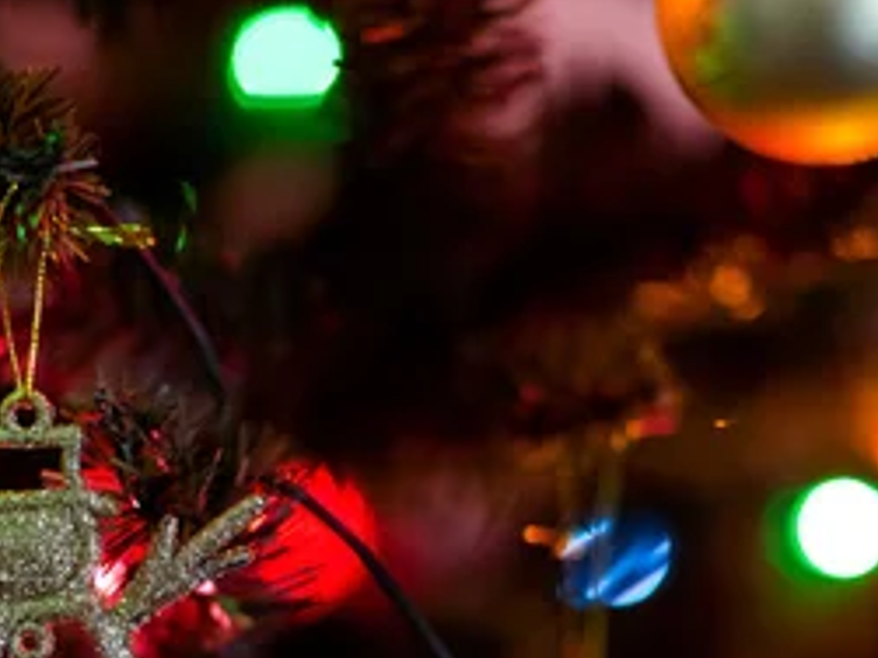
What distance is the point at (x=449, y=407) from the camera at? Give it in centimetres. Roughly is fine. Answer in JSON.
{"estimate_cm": 64}

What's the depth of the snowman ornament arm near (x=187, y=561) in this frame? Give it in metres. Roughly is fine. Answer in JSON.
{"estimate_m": 0.48}

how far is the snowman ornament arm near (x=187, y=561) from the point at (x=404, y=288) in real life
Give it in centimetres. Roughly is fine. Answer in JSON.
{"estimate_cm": 19}

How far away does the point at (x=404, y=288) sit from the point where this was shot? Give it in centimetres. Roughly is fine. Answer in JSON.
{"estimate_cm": 65}

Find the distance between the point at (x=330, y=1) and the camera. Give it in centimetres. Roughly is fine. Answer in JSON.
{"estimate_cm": 59}

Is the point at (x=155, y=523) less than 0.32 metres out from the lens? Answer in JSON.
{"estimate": false}

